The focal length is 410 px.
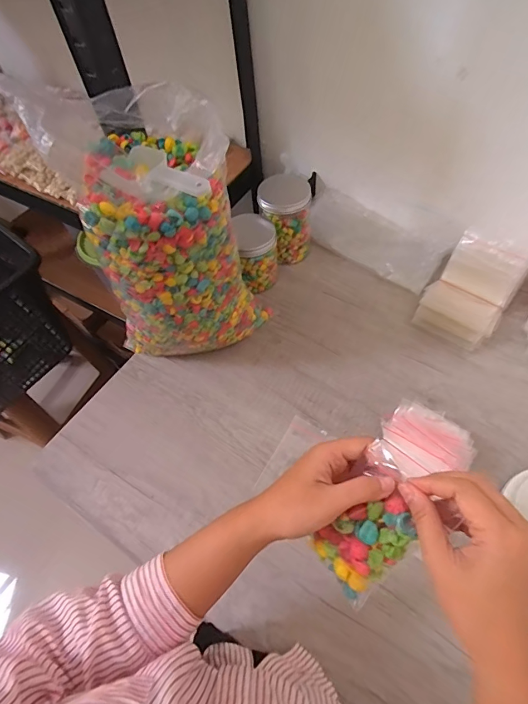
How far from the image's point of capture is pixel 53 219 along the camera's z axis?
1.378m

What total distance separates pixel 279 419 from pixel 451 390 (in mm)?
257

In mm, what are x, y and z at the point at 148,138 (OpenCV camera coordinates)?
(-144, -266, 510)

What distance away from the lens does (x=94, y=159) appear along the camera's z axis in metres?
0.458

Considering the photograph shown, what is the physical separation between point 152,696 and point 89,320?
139.5 cm

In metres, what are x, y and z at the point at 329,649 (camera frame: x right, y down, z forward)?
(0.071, 0.321, 0.441)

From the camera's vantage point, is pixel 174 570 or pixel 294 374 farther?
pixel 294 374

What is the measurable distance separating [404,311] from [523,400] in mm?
216

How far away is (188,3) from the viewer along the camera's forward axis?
0.572m

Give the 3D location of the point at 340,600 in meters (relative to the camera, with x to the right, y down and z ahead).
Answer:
(0.086, 0.280, 0.461)

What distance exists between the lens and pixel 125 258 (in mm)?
446

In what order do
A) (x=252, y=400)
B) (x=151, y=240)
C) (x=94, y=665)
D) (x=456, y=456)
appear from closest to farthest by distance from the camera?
(x=94, y=665)
(x=151, y=240)
(x=456, y=456)
(x=252, y=400)

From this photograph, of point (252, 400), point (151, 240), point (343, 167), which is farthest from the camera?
point (343, 167)

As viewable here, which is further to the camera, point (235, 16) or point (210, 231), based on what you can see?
point (235, 16)

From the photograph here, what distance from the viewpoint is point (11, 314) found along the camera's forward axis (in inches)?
32.51

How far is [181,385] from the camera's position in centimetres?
64.1

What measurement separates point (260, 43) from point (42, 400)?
4.661 ft

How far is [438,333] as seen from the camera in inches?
25.27

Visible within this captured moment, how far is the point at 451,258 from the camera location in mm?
687

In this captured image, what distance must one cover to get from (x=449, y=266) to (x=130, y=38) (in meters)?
0.566

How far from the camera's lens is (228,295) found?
0.564 m

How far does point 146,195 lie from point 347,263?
17.69 inches

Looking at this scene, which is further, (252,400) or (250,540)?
(252,400)
